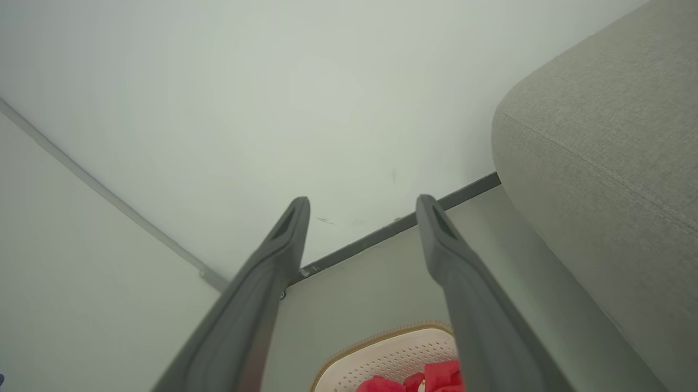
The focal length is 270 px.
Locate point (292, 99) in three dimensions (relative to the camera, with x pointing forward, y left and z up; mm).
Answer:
(660, 143, 284)

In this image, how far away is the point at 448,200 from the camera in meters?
0.817

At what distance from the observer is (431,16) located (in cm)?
55.0

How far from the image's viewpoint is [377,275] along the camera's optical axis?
83.5 cm

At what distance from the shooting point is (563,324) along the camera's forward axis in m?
0.476

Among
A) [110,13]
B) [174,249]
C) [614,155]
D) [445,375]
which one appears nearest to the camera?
[614,155]

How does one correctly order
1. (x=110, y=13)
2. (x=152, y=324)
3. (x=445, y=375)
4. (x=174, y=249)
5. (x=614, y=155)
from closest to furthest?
(x=614, y=155), (x=445, y=375), (x=110, y=13), (x=152, y=324), (x=174, y=249)

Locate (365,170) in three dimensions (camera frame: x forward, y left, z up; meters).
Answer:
(0.769, -0.044, 0.129)

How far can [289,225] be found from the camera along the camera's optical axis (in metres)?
0.093

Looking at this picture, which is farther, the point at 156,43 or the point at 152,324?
the point at 152,324

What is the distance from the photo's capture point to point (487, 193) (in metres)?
0.804

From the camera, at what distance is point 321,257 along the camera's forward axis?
3.180ft

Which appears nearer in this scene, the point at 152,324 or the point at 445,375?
the point at 445,375

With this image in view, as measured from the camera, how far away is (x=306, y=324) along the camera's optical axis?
0.861 metres

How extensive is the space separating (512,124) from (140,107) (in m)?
0.843

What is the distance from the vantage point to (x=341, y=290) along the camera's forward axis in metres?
0.876

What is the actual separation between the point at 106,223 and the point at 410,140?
95.0cm

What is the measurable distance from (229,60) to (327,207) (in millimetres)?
455

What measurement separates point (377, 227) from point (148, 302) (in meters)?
0.748

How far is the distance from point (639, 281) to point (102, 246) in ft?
3.719

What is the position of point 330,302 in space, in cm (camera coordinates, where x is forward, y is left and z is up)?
(87.0, 6.3, -28.5)

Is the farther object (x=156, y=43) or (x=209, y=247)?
(x=209, y=247)

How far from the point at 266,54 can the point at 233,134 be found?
22.2 centimetres
